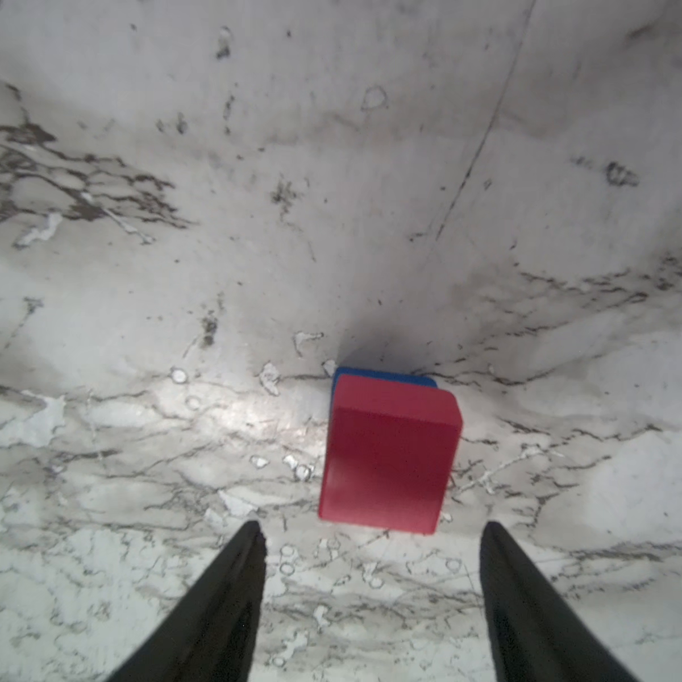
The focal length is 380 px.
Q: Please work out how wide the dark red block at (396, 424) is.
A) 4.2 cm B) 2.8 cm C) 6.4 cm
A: B)
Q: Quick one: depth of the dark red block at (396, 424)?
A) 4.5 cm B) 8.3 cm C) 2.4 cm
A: B)
